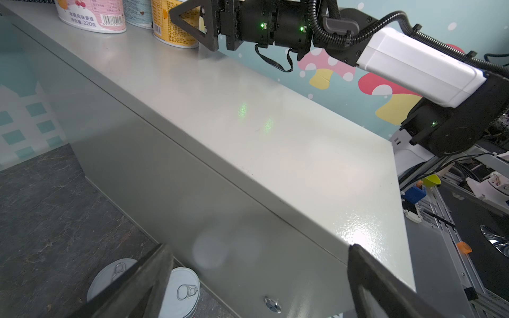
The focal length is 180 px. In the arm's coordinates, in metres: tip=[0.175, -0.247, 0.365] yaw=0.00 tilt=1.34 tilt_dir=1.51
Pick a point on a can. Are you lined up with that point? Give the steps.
Can: pixel (96, 16)
Going straight down, the gripper lands at: (252, 262)
Offset right in the picture ≈ -0.223 m
Offset up in the picture ≈ 0.255 m
Picture right, in the arm's axes = (cos(yaw), sin(yaw)) = (cos(0.00), sin(0.00)) = (1.000, 0.000)
Picture up, in the arm's axes = (-sin(yaw), cos(yaw)) = (0.000, 1.000)
Move = offset right * picture right + offset up * picture up = -0.223 * (1.000, 0.000) + 0.255 * (0.000, 1.000) = (-0.223, 0.255) m
Goal = tip + move = (0.175, -0.247) + (-0.223, 0.255) = (-0.048, 0.008) m
Distance to move = sqrt((-0.223)^2 + 0.255^2) = 0.339 m
Lined up (within 0.02 m)? 0.339 >= 0.02, so no
